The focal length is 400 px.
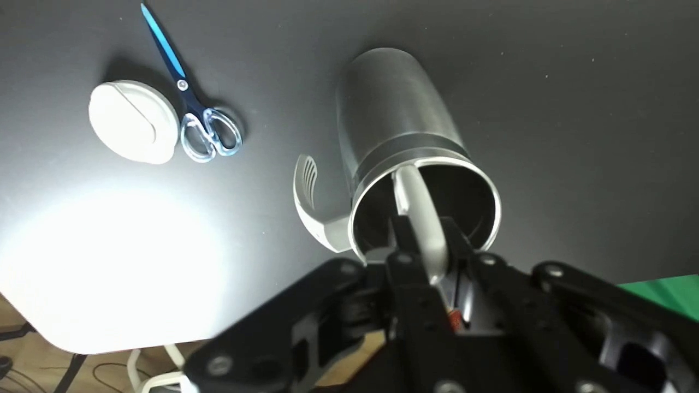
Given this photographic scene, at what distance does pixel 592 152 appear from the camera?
0.472 metres

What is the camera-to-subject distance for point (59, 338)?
24.94 inches

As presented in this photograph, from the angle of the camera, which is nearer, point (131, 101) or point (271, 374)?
point (271, 374)

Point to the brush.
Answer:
(417, 199)

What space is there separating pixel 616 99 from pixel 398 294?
1.486ft

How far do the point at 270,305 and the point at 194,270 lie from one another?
0.505 metres

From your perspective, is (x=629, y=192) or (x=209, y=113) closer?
(x=209, y=113)

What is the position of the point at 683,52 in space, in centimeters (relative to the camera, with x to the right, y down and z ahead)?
(33.8, -14.8, 40.9)

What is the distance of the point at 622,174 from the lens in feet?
1.615

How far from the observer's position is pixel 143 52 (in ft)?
1.291

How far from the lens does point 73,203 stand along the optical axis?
0.493 metres

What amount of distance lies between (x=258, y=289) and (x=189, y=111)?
0.278m

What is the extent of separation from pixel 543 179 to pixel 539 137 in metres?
0.061

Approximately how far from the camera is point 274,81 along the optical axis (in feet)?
1.354

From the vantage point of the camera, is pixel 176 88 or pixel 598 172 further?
pixel 598 172

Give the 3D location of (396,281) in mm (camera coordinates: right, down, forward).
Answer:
(13, 24, 112)

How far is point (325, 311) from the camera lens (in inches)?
4.10

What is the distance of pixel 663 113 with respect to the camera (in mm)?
447
